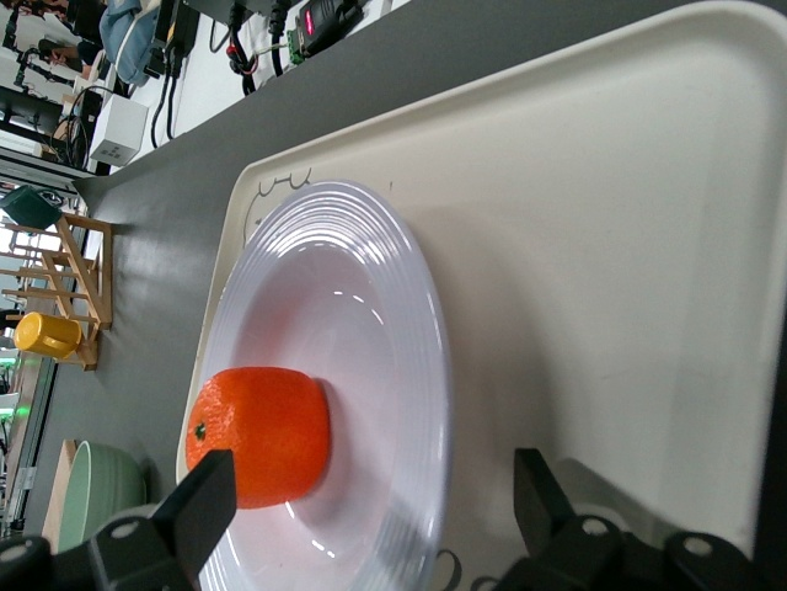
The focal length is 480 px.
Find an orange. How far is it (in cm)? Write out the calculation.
Position in the image: (260, 434)
Edge pixels: (185, 440), (332, 435)
Size in pixels = √((332 - 185)² + (440 - 435)²) = 147 px
Physical size ≈ 7.0 cm
Depth = focal length × physical size / size in pixels = 480 × 7.0 / 147 = 22.9 cm
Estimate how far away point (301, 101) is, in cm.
35.9
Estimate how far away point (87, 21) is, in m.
1.046
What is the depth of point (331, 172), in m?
0.293
